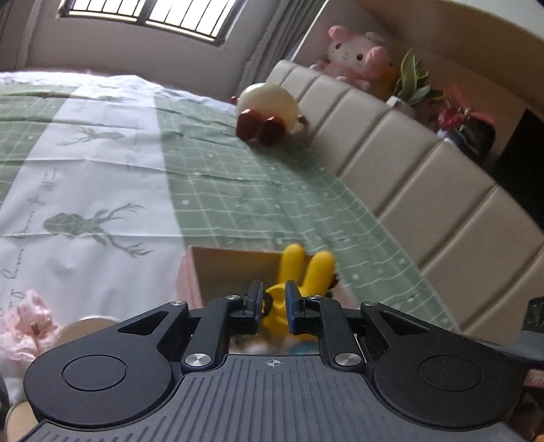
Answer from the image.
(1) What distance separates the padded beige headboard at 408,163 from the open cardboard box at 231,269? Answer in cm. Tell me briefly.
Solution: About 53.9 cm apart.
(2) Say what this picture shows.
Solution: A black gripper is in front of an open box holding a yellow long-eared toy, on a bed with other soft toys around.
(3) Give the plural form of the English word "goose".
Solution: Geese
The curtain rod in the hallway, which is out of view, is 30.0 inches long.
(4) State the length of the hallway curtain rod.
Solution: 30.0 inches
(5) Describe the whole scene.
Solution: A bed with a green and white patterned cover fills most of the view, with a padded beige headboard along the right side. Soft toys sit on and around the bed, including a pink one on top of the headboard, and an open box holds a yellow long-eared toy. Black gripper parts stretch across the bottom of the picture.
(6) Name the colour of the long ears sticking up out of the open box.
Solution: Yellow
